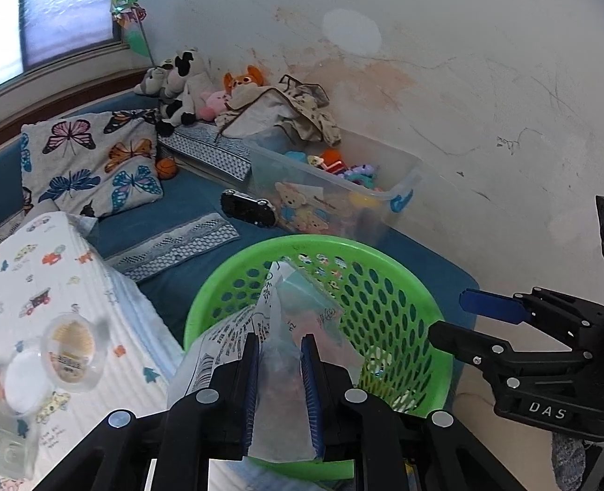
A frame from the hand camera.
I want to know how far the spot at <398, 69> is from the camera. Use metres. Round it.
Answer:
About 0.66 metres from the camera.
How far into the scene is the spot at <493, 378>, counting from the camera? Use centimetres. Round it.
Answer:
Roughly 11 centimetres.
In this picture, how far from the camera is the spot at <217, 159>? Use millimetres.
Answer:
Maybe 940 millimetres.
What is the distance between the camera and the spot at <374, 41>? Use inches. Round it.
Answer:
Around 26 inches.
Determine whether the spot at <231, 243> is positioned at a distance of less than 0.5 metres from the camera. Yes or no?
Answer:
no
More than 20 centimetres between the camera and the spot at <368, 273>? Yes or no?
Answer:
yes
